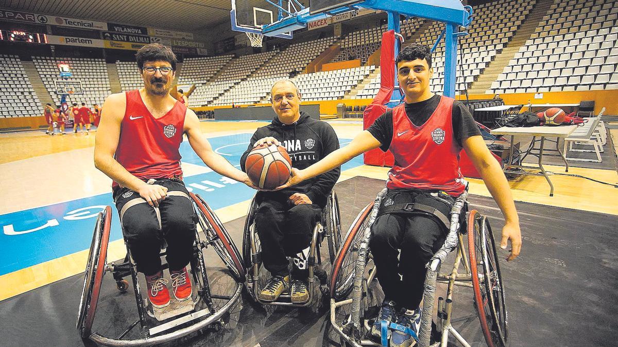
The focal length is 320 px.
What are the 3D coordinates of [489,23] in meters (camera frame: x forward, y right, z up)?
(15.13, 8.58, 7.13)

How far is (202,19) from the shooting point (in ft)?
73.3

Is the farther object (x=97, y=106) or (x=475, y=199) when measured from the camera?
(x=97, y=106)

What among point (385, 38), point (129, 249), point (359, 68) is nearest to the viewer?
point (129, 249)

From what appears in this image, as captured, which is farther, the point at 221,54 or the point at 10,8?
the point at 221,54

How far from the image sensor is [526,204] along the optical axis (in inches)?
139

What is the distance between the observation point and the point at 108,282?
2.37m

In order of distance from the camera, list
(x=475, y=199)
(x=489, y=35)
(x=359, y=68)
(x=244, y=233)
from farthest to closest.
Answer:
(x=359, y=68), (x=489, y=35), (x=475, y=199), (x=244, y=233)

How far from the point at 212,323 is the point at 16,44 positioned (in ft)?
86.7

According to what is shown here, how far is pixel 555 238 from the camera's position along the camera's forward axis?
271cm

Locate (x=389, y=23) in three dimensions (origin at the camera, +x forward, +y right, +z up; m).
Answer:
(4.75, 1.20, 2.25)

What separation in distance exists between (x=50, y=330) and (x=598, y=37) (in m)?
15.4

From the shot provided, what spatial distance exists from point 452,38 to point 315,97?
12873 mm

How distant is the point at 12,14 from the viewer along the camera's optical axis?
17.8 meters

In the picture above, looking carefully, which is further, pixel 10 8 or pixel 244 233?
pixel 10 8

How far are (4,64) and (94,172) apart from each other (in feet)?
65.7

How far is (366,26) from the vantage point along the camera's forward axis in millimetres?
20594

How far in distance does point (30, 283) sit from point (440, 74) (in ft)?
45.9

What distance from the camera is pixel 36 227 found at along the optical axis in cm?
335

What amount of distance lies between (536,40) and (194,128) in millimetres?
14835

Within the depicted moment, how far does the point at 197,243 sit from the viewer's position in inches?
75.2

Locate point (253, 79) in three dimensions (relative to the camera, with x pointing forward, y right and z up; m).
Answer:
(22.98, -4.00, 6.81)

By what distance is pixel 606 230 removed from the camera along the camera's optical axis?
280 centimetres
